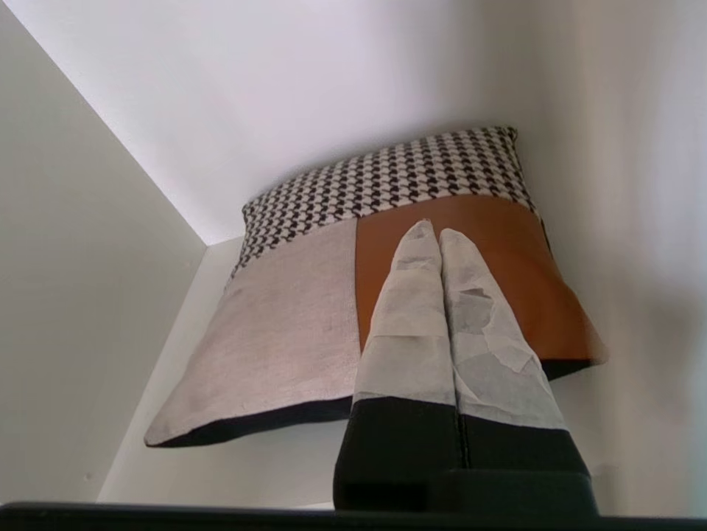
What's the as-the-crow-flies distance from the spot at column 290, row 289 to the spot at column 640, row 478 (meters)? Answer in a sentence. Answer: The Euclidean distance from the spot at column 290, row 289 to the spot at column 640, row 478 measures 0.336 meters.
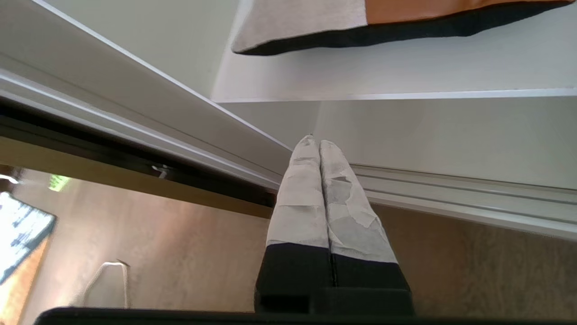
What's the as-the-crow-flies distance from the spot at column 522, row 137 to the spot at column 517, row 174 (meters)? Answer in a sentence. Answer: The Euclidean distance from the spot at column 522, row 137 to the spot at column 517, row 174 measures 0.088 meters.
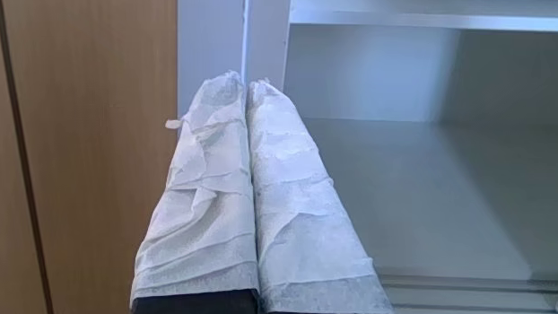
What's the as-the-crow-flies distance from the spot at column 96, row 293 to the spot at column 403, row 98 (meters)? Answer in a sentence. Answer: The Euclidean distance from the spot at column 96, row 293 to the spot at column 403, row 98 measures 0.821 meters.
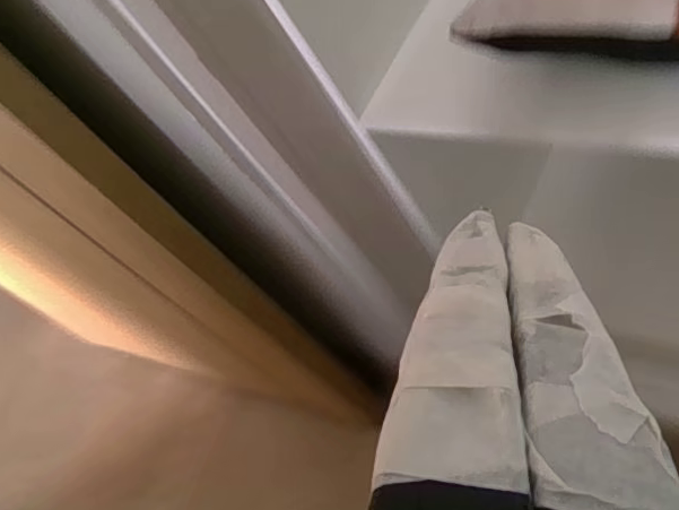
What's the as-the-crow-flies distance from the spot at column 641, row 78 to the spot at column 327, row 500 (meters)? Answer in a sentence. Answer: The Euclidean distance from the spot at column 641, row 78 to the spot at column 327, row 500 measures 0.926 meters.
